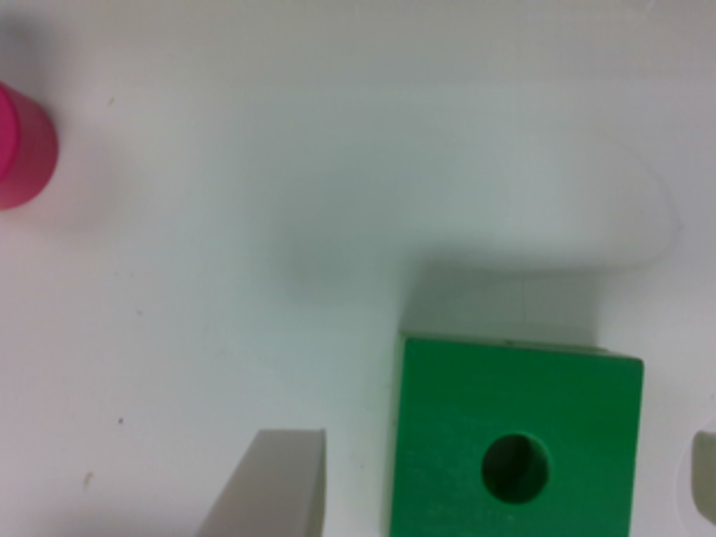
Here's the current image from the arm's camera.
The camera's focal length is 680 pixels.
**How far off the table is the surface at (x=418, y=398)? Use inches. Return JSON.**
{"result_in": 1.2}

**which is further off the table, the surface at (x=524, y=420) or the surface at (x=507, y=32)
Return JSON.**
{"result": "surface at (x=524, y=420)"}

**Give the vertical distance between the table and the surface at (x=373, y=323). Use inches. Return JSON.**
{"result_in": 0.0}

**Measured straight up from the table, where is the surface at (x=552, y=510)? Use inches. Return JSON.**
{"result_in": 1.2}

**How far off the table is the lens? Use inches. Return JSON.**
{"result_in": 7.9}

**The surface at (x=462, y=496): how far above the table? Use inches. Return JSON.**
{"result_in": 1.2}

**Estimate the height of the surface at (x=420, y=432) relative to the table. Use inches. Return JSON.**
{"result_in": 1.2}

